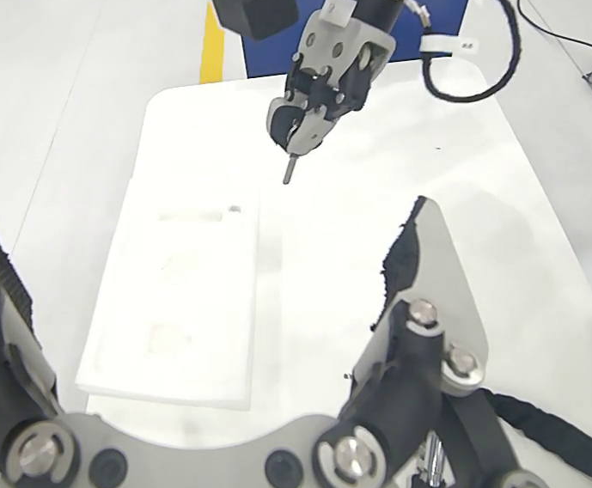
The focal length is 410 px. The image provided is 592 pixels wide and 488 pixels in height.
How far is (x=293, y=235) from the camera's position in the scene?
59.8 cm

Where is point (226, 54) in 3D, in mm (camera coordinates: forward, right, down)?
(1710, -291, -831)

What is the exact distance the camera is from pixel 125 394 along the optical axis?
0.462 meters

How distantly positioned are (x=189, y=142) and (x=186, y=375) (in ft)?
1.293

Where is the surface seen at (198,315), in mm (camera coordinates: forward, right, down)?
(508, -119, 88)

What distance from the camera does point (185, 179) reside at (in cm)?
64.7

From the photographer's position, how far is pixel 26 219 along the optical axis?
52.07 inches

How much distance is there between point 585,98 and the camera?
1.540 m

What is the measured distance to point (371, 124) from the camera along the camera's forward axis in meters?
0.693

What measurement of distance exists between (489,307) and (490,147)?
0.822 feet

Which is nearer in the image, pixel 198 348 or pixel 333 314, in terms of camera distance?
pixel 198 348

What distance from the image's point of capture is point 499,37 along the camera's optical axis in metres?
1.722

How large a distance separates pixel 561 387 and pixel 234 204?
1.376ft

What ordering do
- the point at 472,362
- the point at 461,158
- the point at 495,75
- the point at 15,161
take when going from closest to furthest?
1. the point at 472,362
2. the point at 461,158
3. the point at 15,161
4. the point at 495,75

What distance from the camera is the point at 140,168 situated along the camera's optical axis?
661 millimetres

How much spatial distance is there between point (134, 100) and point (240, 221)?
51.49 inches

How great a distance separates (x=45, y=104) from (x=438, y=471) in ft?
6.198

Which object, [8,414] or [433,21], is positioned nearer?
[8,414]

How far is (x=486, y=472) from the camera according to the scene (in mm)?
84

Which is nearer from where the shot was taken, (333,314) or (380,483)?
(380,483)

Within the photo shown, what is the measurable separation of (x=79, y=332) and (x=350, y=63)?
1.139 meters

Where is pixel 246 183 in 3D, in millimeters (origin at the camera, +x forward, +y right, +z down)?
(598, -71, -87)

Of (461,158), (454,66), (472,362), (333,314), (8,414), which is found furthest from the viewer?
(454,66)
